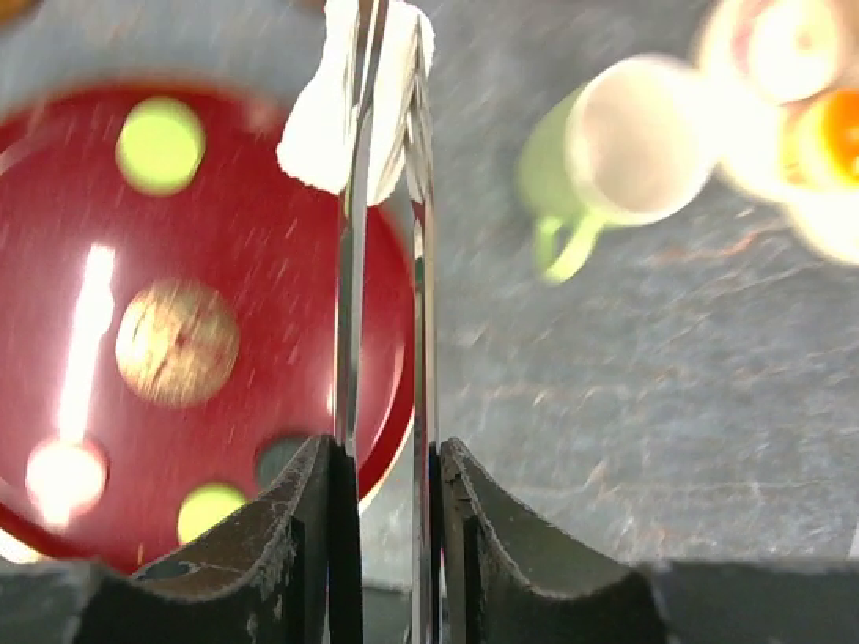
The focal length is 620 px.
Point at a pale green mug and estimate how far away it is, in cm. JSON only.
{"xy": [622, 156], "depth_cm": 34.5}
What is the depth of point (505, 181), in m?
0.41
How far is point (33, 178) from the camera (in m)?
0.35
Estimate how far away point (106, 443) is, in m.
0.38
